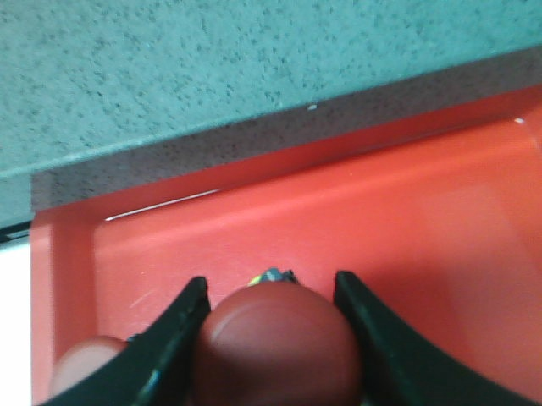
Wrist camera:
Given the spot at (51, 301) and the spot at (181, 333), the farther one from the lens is the spot at (51, 301).
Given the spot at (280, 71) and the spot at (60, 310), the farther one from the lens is the spot at (60, 310).
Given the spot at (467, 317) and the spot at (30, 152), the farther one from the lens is the spot at (467, 317).
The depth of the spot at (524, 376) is 212 millimeters.
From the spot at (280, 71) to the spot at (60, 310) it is 174 millimeters.
